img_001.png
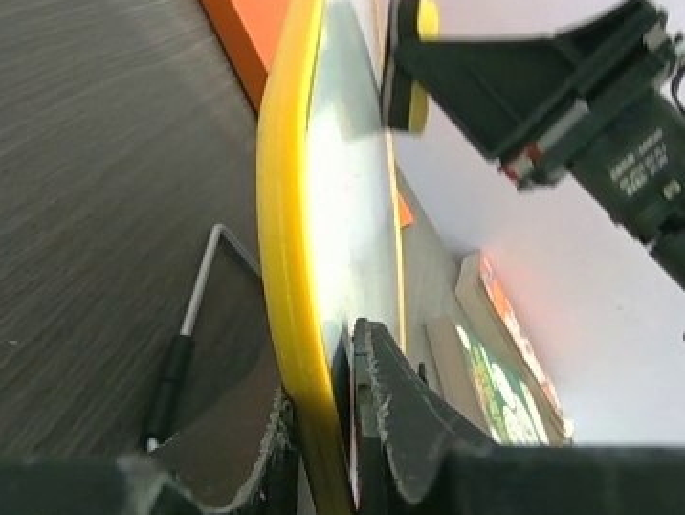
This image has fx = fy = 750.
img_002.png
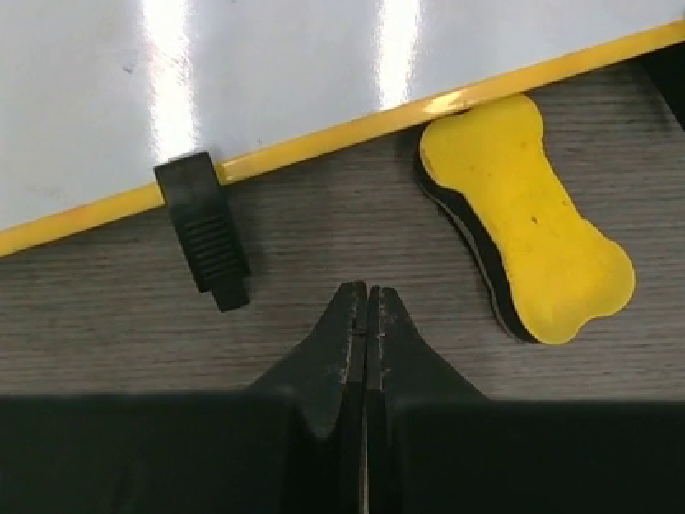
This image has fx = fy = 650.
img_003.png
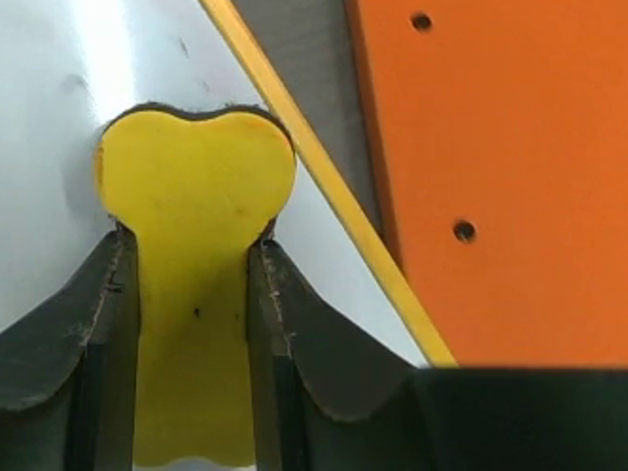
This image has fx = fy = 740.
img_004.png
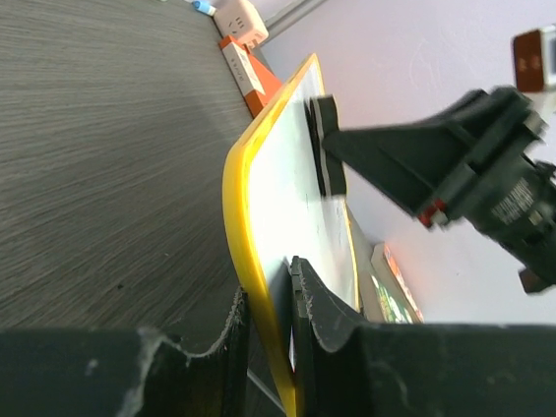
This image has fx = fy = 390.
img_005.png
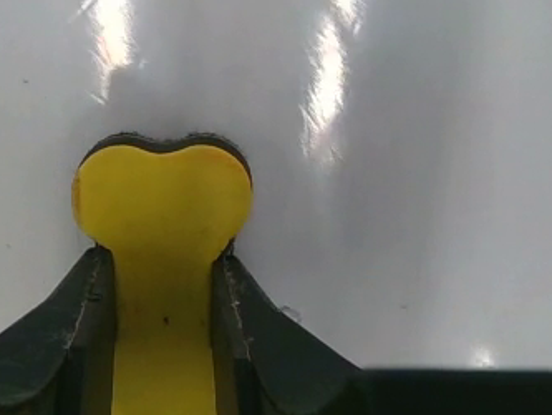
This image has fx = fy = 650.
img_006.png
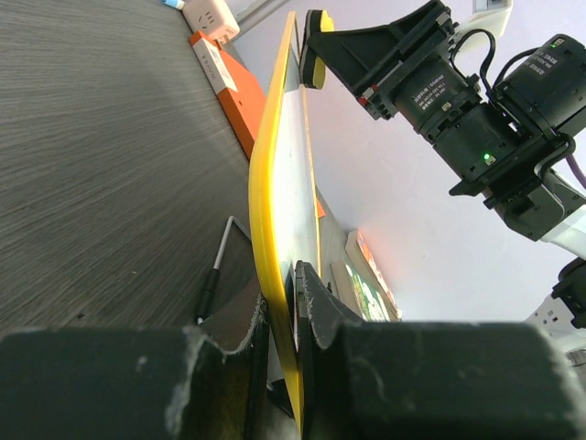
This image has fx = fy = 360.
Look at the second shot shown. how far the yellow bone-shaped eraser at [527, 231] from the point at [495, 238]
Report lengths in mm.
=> 10
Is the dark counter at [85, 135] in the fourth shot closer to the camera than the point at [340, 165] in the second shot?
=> Nope.
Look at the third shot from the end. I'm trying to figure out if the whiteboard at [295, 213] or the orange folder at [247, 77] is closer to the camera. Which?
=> whiteboard
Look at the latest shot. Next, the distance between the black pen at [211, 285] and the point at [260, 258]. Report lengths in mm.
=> 209
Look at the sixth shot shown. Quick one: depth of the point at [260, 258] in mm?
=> 108
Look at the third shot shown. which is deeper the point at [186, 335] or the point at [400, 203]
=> point at [400, 203]
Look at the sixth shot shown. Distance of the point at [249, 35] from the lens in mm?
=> 741
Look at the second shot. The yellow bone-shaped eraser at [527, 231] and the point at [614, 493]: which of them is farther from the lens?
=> yellow bone-shaped eraser at [527, 231]
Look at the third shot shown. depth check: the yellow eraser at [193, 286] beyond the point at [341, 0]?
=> Nope.
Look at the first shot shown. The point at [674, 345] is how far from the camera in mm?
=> 863
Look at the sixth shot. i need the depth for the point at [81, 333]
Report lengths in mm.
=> 34
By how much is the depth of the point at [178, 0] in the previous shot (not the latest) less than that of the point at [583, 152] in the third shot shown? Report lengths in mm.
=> 181
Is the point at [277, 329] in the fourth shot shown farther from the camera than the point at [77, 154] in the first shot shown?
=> Nope.
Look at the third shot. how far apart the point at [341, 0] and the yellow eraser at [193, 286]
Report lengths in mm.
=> 214
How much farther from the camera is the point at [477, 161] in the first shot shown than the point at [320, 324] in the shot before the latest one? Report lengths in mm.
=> 661
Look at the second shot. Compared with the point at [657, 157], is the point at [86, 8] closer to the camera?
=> Yep.
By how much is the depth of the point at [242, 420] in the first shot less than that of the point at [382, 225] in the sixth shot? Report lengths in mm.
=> 752
